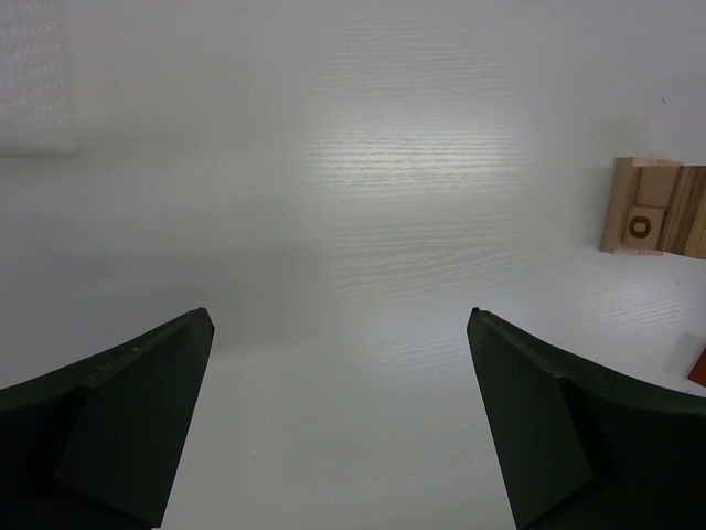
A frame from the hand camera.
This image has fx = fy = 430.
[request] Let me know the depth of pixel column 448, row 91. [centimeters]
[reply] 29.1 centimeters
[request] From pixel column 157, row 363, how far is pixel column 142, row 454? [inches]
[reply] 0.8 inches
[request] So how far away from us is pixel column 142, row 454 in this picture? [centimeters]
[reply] 10.3 centimeters
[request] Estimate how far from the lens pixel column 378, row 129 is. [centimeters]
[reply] 28.5 centimeters
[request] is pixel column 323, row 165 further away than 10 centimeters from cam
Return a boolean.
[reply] True
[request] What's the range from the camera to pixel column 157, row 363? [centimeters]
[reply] 11.1 centimeters
